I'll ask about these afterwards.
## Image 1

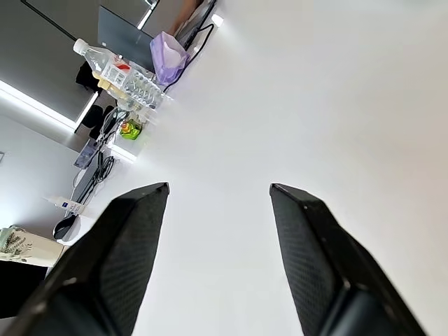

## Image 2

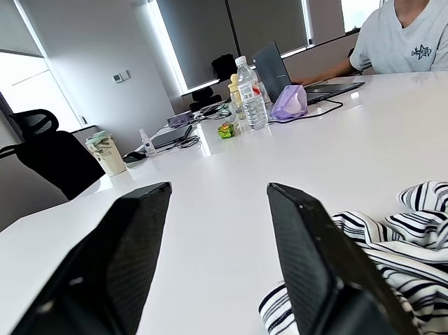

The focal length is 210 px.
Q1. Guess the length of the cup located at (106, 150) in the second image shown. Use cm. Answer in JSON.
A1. {"result_cm": 15.7}

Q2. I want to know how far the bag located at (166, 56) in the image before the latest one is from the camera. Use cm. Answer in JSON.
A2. {"result_cm": 56.4}

